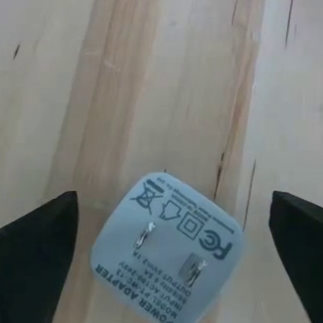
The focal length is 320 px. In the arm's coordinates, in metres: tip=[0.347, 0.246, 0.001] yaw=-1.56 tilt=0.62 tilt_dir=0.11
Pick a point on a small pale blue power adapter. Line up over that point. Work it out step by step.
Small pale blue power adapter: at (167, 252)
Spot straight below the gripper: (181, 207)
Offset right in the image ≈ -0.004 m
Offset up in the image ≈ -0.013 m
Image right, in the arm's axes = (cos(yaw), sin(yaw)) = (cos(-1.56), sin(-1.56)) = (0.011, -1.000)
Image up, in the arm's axes = (-sin(yaw), cos(yaw)) = (1.000, 0.011)
Move = offset right * image right + offset up * image up = -0.004 * (0.011, -1.000) + (-0.013) * (1.000, 0.011) = (-0.013, 0.004) m
Goal = tip + move = (0.347, 0.246) + (-0.013, 0.004) = (0.334, 0.250) m
Length of the move = sqrt((-0.013)^2 + 0.004^2) = 0.014 m
Lined up before moving (within 0.02 m)? 0.014 < 0.02, so yes
